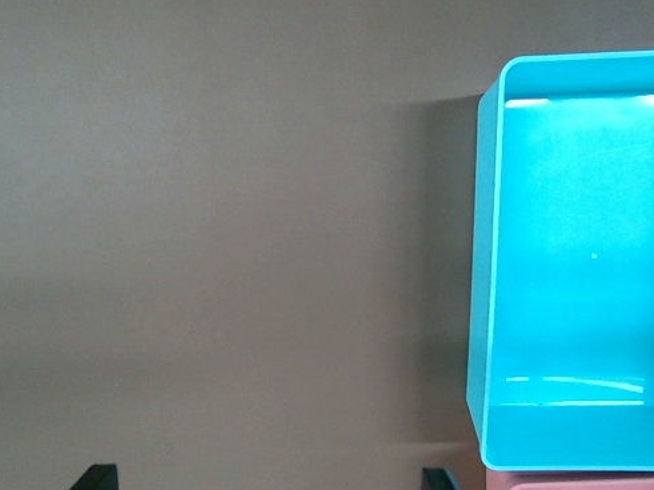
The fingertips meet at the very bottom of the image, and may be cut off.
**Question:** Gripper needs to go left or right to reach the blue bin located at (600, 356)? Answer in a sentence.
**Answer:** In this image, the blue bin sits on the gripper's right.

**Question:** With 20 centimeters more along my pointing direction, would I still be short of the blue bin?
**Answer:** yes

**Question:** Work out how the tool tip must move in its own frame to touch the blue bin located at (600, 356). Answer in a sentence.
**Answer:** Shift 29.7 centimeters to the right, 4.1 centimeters down and 32.7 centimeters forward.

